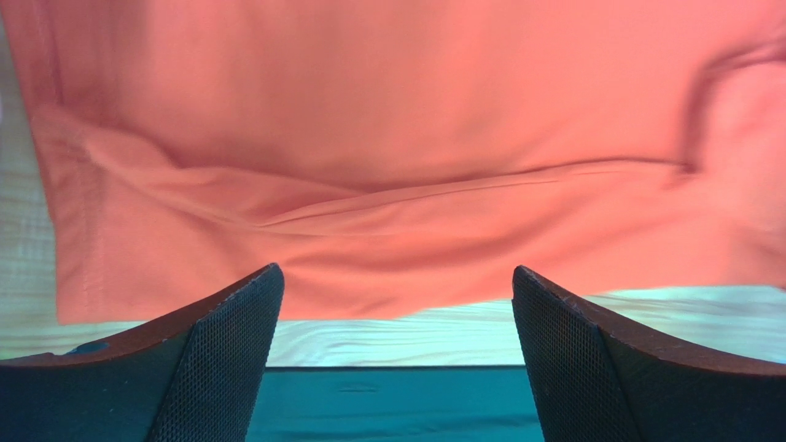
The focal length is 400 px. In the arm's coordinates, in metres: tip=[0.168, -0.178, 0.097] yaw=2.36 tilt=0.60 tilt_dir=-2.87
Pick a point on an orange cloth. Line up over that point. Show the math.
Orange cloth: pixel (405, 146)
Where the gripper would land: (348, 205)
Gap right in the image: about 0.033 m
Gap up in the image: about 0.032 m
Image right, in the arm's axes = (cos(yaw), sin(yaw)) = (cos(2.36), sin(2.36)) = (-0.710, 0.704)
Image up, in the arm's axes = (-sin(yaw), cos(yaw)) = (-0.704, -0.710)
Move = gap right * image right + gap up * image up = 0.033 * (-0.710, 0.704) + 0.032 * (-0.704, -0.710) = (-0.046, 0.001) m
Target = tip + move = (0.168, -0.178) + (-0.046, 0.001) = (0.122, -0.177) m
Length of the move = sqrt((-0.046)^2 + 0.001^2) = 0.046 m
Lined up already (within 0.02 m)? 0.046 >= 0.02, so no
